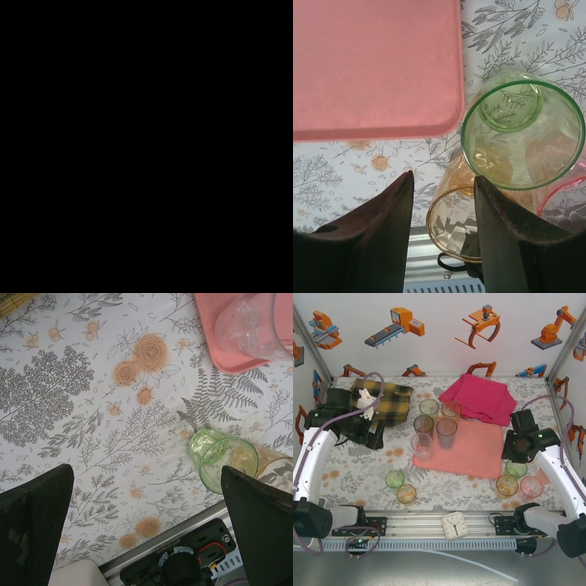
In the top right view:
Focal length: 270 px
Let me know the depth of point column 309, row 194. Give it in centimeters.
About 35.4 cm.
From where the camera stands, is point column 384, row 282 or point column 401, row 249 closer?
Point column 384, row 282.
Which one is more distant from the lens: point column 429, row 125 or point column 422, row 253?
Point column 422, row 253.
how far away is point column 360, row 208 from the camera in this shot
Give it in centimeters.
About 9.7 cm.
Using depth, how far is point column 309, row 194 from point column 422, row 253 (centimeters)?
About 16.9 cm.
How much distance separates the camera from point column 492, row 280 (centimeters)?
About 8.8 cm.
